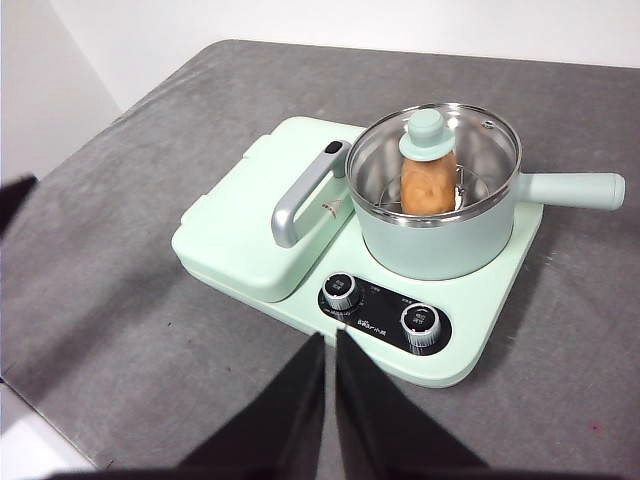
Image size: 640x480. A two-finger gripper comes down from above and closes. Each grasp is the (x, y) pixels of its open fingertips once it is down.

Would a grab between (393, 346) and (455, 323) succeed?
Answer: Yes

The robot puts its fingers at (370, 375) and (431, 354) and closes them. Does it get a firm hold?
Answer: No

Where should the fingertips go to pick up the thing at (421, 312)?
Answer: [[390, 331], [453, 324]]

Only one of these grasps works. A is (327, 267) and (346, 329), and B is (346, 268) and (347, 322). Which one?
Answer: A

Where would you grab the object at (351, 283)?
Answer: [[320, 301], [366, 294]]

